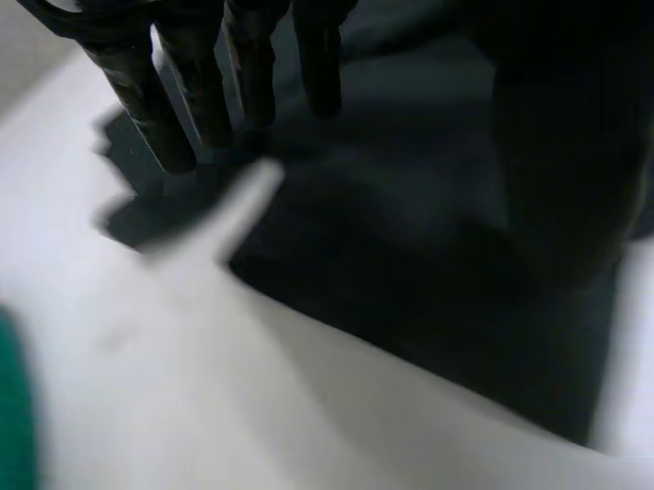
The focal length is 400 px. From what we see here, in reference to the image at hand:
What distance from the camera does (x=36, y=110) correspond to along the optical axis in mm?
574

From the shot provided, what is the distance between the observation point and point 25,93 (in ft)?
2.017
